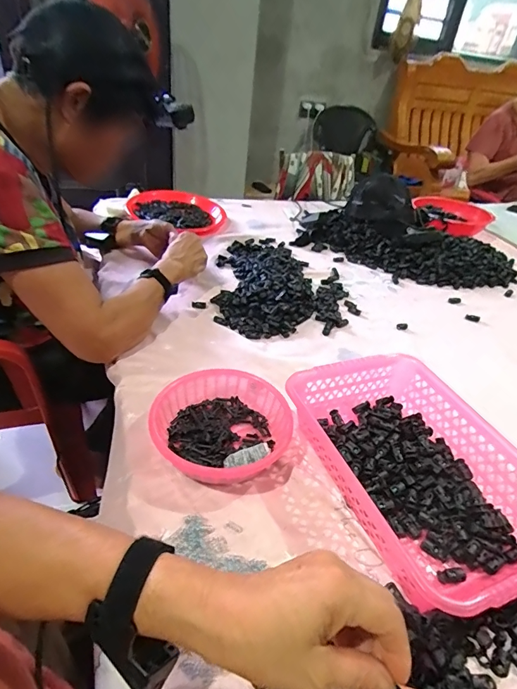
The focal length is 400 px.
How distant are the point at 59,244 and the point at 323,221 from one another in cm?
72.4

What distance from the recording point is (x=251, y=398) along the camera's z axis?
22.34 inches

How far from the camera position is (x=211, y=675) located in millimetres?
323

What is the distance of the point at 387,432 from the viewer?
53.3cm

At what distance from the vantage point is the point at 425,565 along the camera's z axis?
0.42 m

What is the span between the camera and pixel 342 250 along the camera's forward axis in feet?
3.45

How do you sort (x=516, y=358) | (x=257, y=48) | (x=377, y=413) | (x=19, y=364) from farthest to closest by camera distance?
1. (x=257, y=48)
2. (x=516, y=358)
3. (x=19, y=364)
4. (x=377, y=413)

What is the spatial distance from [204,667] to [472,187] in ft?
6.76

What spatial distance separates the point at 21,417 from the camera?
75.6 centimetres

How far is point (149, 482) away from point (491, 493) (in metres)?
0.40

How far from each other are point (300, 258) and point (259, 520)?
0.71 meters

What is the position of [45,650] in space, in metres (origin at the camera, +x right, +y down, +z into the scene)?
(-0.188, 0.271, 0.350)

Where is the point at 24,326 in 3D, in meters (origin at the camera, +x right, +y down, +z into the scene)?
(-0.386, -0.029, 0.673)

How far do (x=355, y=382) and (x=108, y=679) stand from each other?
42.2 centimetres

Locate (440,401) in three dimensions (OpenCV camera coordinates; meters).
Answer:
(0.246, 0.077, 0.544)

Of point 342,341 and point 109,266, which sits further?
point 109,266

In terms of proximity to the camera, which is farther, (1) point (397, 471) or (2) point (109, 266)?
(2) point (109, 266)

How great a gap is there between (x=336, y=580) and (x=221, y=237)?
92.7 centimetres

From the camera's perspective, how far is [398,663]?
0.801 ft

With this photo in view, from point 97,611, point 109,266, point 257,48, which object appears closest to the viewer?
point 97,611

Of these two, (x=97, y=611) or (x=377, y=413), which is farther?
(x=377, y=413)

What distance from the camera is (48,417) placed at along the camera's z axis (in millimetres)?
775

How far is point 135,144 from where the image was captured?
71.2cm
